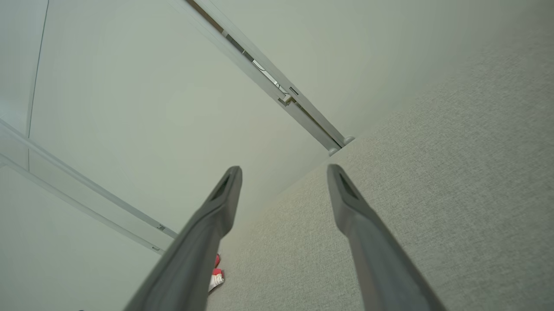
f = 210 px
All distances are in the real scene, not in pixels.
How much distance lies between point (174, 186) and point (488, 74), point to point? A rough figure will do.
43 in
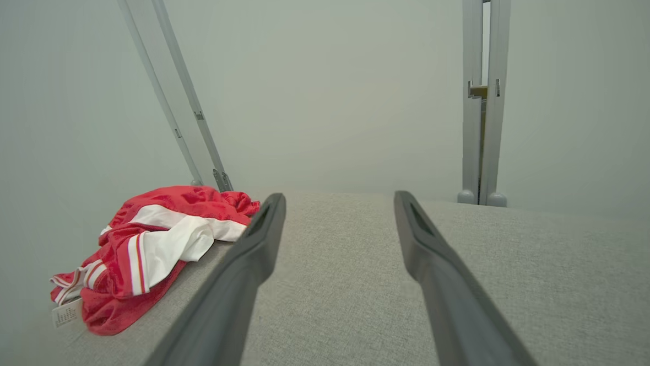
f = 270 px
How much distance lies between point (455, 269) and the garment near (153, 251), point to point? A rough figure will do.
15 in
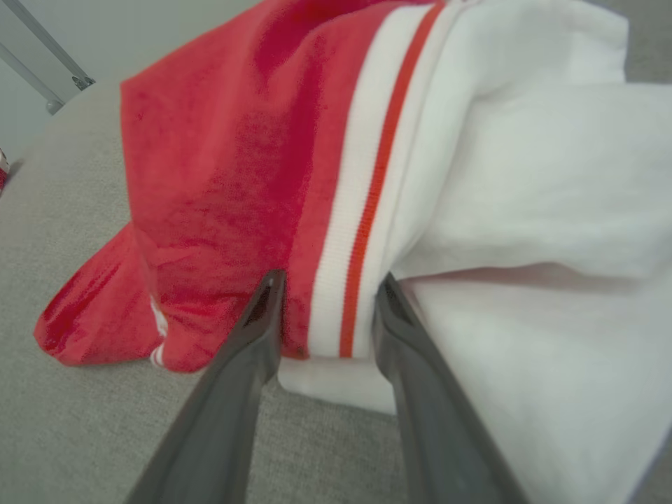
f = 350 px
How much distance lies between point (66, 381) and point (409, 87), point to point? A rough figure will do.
9 in
